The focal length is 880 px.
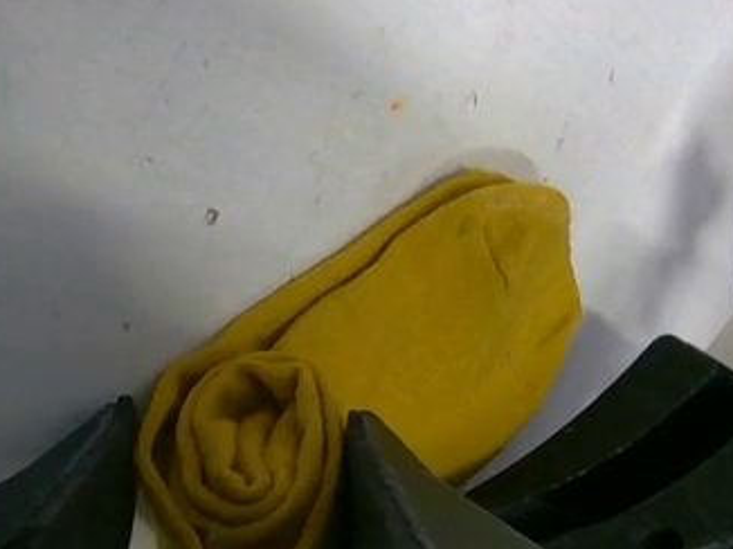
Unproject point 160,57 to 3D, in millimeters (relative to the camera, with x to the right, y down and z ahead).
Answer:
(-30, -31, 127)

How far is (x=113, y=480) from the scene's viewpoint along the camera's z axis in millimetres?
117

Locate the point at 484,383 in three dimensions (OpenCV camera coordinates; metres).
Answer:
(0.025, 0.024, 0.191)

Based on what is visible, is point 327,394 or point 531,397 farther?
point 531,397

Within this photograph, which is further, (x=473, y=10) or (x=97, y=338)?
(x=473, y=10)

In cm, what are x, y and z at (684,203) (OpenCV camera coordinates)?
(9.2, -2.0, 26.7)

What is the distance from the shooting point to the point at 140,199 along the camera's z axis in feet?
0.440

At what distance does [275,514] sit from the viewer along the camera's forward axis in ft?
0.460

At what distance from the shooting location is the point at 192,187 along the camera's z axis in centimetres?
14.0

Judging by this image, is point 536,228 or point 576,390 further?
point 576,390

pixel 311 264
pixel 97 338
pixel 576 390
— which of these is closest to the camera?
pixel 97 338

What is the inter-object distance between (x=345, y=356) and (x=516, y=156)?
6.3 cm

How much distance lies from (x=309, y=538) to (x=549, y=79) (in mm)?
113

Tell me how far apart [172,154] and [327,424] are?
0.052m

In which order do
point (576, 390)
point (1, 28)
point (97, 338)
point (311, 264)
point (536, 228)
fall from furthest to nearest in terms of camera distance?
point (576, 390) > point (536, 228) > point (311, 264) > point (97, 338) > point (1, 28)

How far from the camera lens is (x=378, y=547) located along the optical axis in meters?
0.087

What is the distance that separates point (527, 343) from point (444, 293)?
28 millimetres

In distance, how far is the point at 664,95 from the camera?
9.22 inches

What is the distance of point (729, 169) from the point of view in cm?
28.0

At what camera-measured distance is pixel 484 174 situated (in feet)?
0.632

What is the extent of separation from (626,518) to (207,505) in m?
0.097

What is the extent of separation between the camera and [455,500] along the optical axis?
10.3 centimetres

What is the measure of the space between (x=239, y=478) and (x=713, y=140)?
185mm
